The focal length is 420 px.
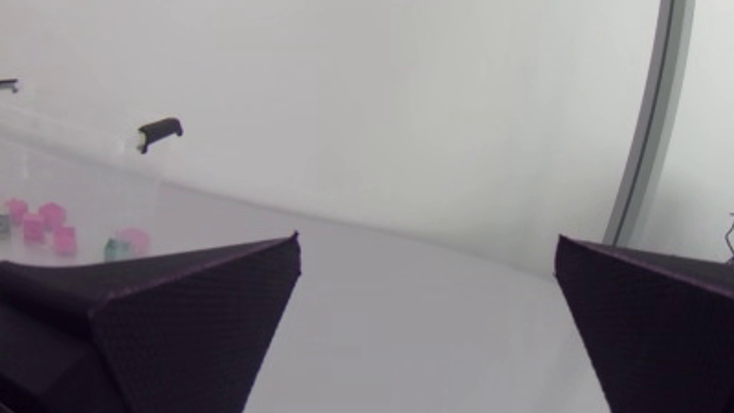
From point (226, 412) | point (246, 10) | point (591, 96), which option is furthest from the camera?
point (591, 96)

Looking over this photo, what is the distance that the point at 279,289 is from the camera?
96 mm

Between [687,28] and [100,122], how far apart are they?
3.057 ft

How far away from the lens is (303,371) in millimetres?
380

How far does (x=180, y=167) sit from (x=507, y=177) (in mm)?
664

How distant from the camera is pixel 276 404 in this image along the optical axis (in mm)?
327

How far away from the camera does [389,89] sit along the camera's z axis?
761mm

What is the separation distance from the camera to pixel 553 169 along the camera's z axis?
83.7cm

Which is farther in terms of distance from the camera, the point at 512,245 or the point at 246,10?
the point at 512,245

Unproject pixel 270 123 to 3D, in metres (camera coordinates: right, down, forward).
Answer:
(-0.184, -0.150, 0.762)

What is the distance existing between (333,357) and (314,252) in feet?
0.85

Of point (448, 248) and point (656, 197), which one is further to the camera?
point (656, 197)

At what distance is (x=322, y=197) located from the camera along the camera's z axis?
0.81 m

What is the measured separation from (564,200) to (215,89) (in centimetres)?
77.0

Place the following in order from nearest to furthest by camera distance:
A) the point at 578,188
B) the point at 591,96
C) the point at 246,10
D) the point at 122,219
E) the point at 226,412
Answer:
the point at 226,412 < the point at 122,219 < the point at 246,10 < the point at 591,96 < the point at 578,188

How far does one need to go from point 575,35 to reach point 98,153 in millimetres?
871

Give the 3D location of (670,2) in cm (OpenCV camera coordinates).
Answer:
(52.8, -34.5, 52.4)

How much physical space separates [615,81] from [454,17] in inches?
16.17

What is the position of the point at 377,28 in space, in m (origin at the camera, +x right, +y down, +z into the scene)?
(0.013, -0.328, 0.725)

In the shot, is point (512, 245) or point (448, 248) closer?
point (448, 248)

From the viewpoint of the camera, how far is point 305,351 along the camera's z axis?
1.349 feet

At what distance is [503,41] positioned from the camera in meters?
0.75

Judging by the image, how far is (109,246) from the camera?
42.1 cm
